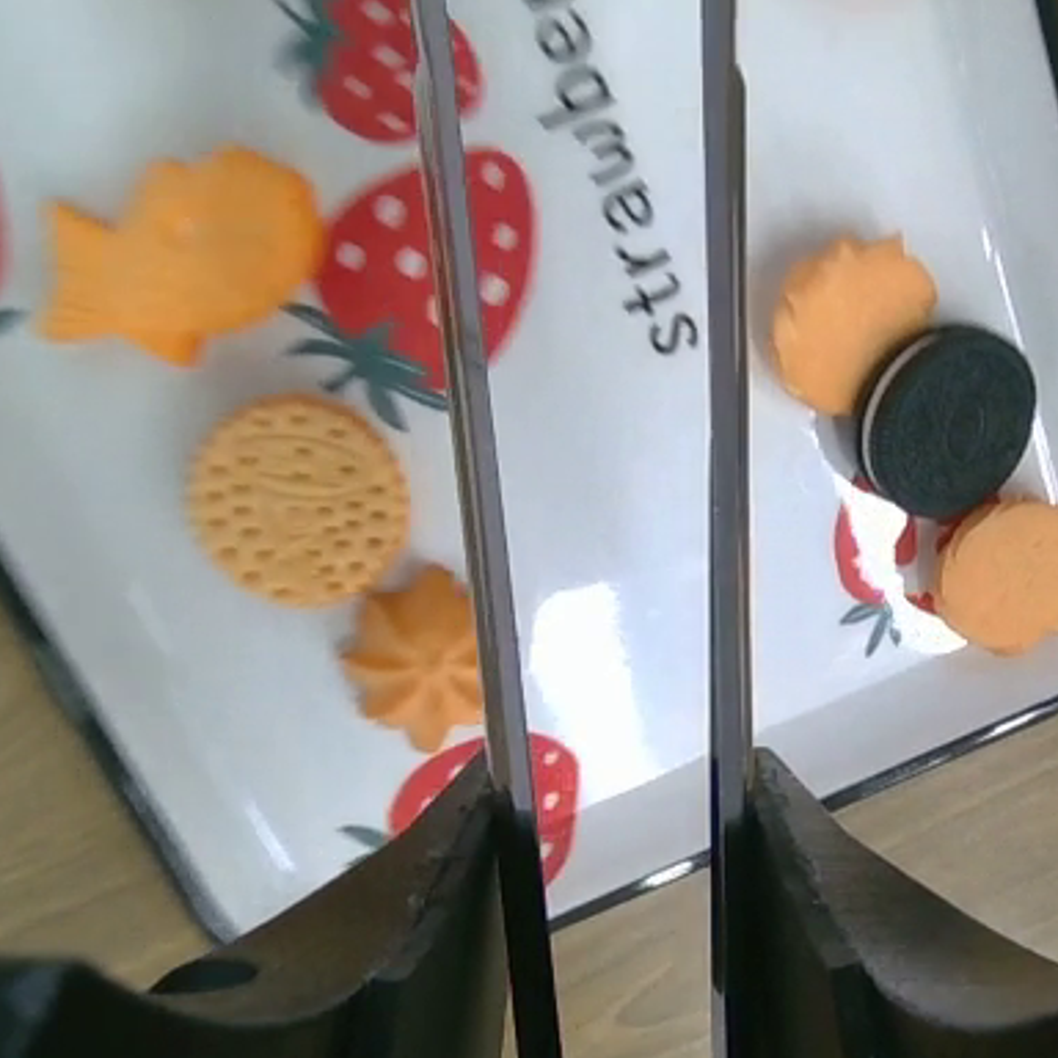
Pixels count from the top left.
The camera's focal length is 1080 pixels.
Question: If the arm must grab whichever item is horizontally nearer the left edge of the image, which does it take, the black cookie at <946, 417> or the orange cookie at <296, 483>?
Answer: The orange cookie

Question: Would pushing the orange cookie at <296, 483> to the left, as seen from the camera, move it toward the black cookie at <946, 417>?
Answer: No

